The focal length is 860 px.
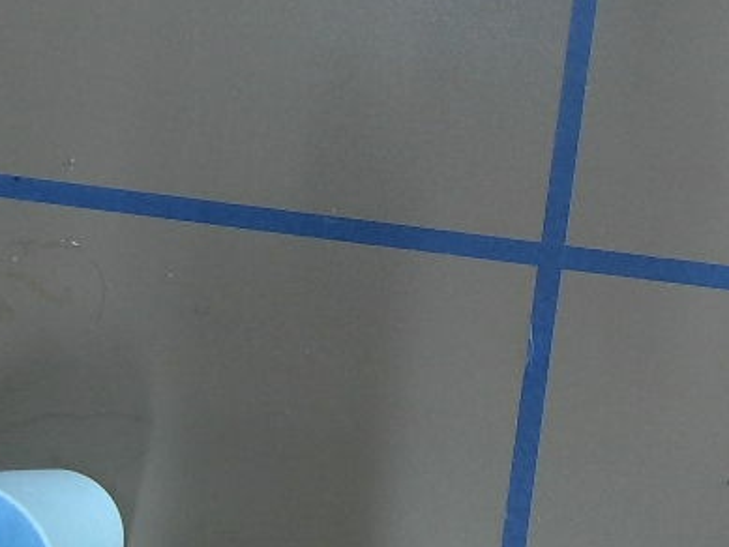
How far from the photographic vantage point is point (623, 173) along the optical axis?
0.36m

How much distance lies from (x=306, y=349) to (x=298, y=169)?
3.01 inches

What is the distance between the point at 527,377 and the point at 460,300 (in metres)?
0.04

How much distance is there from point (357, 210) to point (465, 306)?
61mm

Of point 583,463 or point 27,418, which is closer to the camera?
point 583,463

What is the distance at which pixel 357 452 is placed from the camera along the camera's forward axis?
36.2 centimetres

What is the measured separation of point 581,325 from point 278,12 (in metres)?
0.19

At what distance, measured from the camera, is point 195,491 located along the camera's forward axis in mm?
368

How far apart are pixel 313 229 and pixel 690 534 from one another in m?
0.20

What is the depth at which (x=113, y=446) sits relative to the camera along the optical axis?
373mm

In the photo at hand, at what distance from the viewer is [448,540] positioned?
0.36 metres

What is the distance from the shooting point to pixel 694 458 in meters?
0.35

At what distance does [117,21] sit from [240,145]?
77mm

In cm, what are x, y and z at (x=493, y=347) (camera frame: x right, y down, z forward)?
(5.4, 3.1, 35.9)

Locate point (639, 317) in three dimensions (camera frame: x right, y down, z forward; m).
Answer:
(0.115, 0.018, 0.355)

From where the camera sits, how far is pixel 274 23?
0.38 meters

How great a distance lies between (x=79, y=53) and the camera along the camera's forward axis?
1.254 feet

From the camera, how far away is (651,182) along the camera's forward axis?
1.171 feet

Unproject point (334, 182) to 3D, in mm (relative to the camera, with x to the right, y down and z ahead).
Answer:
(-13, -39, 369)

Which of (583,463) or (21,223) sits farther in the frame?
(21,223)
